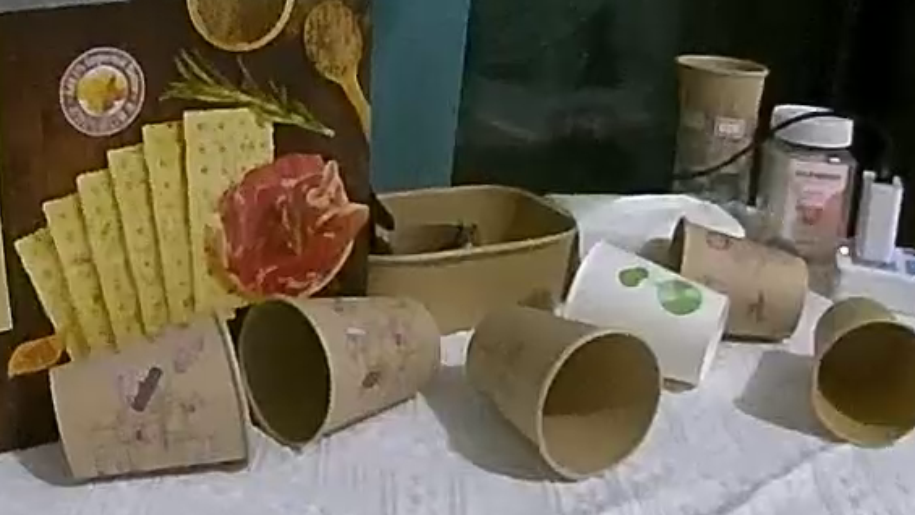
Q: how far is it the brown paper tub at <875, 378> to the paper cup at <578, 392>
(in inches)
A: Roughly 6.8 inches in a straight line.
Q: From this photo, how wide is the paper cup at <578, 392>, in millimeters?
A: Just about 96 millimeters.
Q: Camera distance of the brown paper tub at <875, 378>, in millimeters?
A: Looks like 503 millimeters.
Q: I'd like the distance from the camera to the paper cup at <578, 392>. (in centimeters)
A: Approximately 48.6 centimeters.
